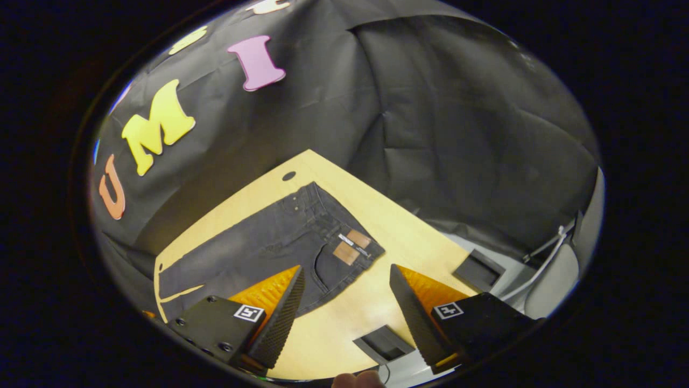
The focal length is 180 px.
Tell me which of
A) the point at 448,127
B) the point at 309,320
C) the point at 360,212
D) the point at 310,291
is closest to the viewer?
the point at 309,320

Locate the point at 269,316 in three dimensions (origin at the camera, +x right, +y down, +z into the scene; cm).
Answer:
(-4.0, 7.0, 6.3)

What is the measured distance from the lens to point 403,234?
28.7cm

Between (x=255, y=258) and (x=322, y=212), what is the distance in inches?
7.96

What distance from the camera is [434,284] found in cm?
9.6

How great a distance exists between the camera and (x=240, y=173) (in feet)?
1.994

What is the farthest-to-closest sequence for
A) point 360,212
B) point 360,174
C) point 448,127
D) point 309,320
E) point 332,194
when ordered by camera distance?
point 360,174 > point 448,127 > point 332,194 > point 360,212 > point 309,320

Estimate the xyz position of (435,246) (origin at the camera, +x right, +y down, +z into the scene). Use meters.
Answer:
(0.149, 0.090, 0.248)

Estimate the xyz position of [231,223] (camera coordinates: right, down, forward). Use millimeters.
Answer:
(-381, 93, 479)

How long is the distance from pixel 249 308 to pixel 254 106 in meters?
0.688

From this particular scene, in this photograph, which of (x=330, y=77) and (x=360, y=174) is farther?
(x=360, y=174)

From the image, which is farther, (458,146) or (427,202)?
(427,202)

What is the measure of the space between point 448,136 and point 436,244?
2.151ft

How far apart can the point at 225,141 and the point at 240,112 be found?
13.6cm

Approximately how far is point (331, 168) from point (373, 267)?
0.367m

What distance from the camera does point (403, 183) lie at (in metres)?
0.997

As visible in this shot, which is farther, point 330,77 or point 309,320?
point 330,77

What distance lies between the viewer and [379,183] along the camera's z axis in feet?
3.403

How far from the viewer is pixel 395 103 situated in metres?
0.663

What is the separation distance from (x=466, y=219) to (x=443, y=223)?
18.8 centimetres

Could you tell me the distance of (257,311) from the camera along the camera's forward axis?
6.0 cm

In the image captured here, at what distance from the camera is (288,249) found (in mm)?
330

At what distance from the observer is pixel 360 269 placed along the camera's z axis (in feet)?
0.846
